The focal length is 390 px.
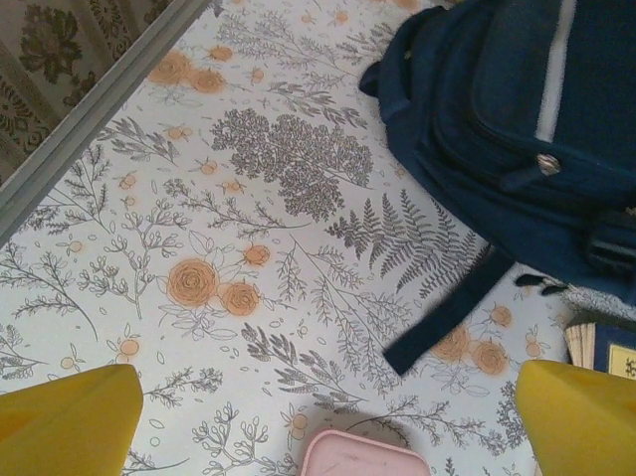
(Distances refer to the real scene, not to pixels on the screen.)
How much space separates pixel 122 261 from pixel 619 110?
393mm

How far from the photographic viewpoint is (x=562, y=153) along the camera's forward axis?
26.4 centimetres

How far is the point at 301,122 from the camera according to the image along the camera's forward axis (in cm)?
38.2

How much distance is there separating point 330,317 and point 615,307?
27.4 cm

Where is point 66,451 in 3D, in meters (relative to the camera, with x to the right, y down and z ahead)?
(-0.045, 0.039, 0.070)

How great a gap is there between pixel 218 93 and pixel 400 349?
29.3cm

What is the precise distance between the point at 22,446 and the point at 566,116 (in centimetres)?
33.1

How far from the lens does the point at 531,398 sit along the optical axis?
0.09m

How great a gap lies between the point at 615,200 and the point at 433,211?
0.468 ft

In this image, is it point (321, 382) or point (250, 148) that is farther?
point (250, 148)

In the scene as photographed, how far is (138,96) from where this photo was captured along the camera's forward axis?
0.37 m

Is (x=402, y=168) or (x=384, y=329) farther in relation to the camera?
(x=402, y=168)

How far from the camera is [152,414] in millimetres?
277

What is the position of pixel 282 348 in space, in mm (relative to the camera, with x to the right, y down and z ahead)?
(-28, 87, 305)

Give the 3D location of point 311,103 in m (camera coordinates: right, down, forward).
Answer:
(-0.007, -0.136, 0.392)

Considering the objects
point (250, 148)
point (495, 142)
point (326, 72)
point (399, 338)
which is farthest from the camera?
point (326, 72)

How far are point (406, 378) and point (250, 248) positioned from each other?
167mm

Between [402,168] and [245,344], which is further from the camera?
[402,168]

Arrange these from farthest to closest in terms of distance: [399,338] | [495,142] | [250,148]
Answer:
[250,148] → [399,338] → [495,142]

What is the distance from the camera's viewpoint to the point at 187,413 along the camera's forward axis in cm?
28.0

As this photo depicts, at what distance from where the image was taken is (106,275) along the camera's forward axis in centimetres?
30.6

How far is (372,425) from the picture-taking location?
295 mm

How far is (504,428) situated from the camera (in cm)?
30.7
